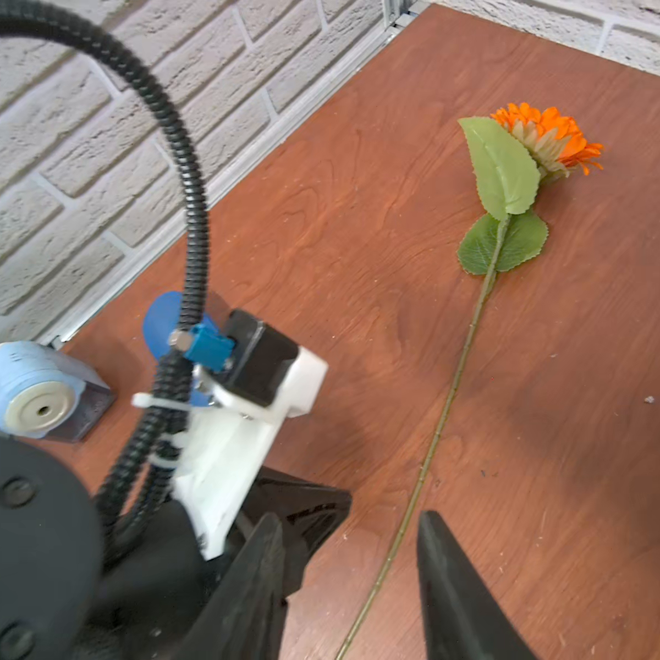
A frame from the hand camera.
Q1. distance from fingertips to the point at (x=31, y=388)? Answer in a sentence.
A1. The fingertips are 325mm from the point at (x=31, y=388).

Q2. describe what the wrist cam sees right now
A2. A long-stemmed orange flower with green leaves lies on a reddish-brown wood-grain surface bordered by white brick-pattern walls. Black gripper parts, a white bracket and a ribbed black cable fill the lower left and bottom. A light blue and white object and a darker blue one sit on the left, partly blocked by the arm.

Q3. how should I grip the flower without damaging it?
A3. Close gently on the bare stem, keeping clear of the petals and leaves.

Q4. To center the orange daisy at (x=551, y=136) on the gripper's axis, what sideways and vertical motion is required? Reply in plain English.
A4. Needs 175mm right and 78mm up to point at the orange daisy at (x=551, y=136).

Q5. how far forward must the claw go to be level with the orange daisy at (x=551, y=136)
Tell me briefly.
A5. 283mm or so.

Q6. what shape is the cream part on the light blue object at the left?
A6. round disc with a small center hole

